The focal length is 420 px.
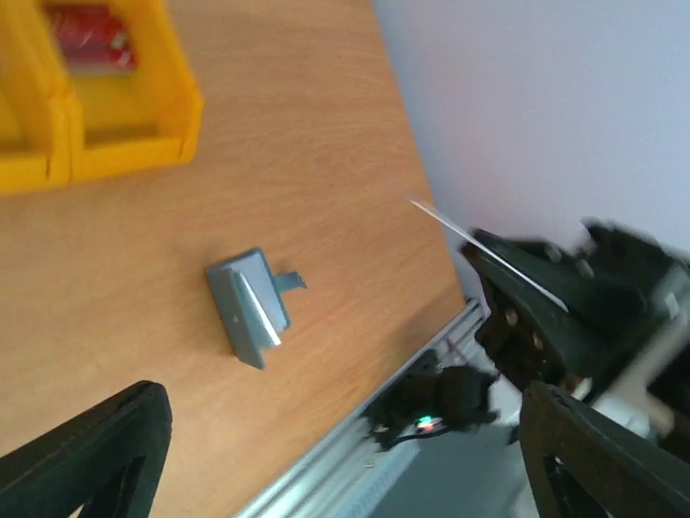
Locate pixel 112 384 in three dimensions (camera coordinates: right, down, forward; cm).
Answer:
(-20.5, 11.5, 37.5)

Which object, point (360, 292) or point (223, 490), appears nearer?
point (223, 490)

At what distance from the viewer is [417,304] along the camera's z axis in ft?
2.387

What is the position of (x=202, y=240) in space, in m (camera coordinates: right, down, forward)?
(-0.152, -0.017, 0.461)

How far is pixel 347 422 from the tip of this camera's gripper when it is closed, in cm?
50.6

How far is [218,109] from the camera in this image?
0.505 meters

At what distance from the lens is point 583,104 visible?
25.91 inches

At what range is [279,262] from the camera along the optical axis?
53.1cm

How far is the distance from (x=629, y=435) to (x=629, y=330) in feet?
0.481

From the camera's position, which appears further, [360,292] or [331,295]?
[360,292]

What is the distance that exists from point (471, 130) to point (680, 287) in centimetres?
63.6

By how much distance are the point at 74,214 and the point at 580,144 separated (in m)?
0.708

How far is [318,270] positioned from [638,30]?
566 millimetres

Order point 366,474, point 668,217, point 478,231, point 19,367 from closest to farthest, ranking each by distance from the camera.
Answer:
point 478,231 → point 19,367 → point 366,474 → point 668,217

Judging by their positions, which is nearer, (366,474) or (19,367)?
(19,367)

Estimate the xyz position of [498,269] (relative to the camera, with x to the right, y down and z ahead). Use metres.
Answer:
(0.066, 0.006, 0.176)

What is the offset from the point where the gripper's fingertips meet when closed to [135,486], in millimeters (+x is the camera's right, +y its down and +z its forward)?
(-41, 11, -14)

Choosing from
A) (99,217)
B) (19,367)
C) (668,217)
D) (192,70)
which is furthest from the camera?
(668,217)

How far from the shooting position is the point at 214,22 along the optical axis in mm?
522

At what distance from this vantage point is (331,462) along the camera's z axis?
1.750 feet

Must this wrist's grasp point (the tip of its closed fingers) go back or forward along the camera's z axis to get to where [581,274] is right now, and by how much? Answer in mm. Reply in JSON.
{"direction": "forward", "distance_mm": 89}

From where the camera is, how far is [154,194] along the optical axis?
432mm

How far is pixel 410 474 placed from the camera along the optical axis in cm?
63.4

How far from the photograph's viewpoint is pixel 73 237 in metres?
0.373

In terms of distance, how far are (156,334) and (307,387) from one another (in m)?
0.203

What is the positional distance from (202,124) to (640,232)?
666 millimetres

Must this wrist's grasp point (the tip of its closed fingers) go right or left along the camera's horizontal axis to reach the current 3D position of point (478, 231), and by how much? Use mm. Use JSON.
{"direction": "right", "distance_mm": 59}
